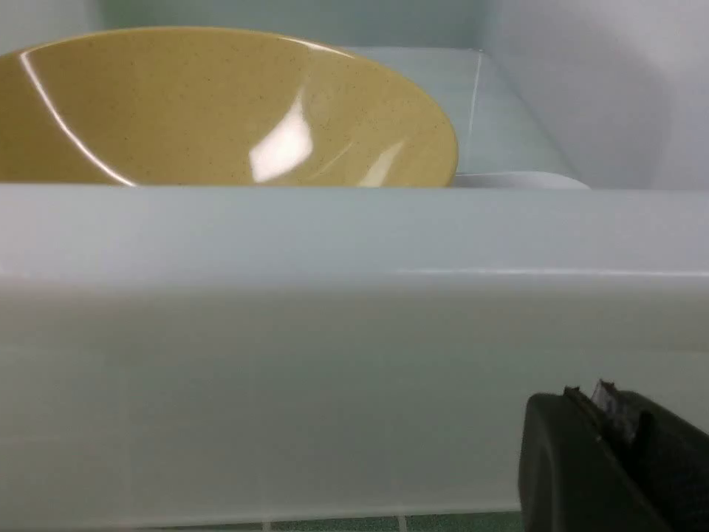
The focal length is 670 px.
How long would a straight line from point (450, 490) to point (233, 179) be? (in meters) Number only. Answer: 0.202
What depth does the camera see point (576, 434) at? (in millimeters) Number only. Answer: 95
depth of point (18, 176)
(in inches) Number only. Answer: 11.3
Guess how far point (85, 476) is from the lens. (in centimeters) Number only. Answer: 18.4
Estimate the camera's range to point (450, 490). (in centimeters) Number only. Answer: 21.1
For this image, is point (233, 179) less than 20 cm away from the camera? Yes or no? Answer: No
